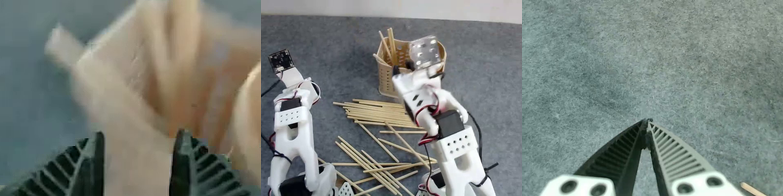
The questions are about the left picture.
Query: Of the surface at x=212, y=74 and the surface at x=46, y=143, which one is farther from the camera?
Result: the surface at x=46, y=143
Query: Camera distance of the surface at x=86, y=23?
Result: 421 mm
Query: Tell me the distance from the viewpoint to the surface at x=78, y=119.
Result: 359 mm
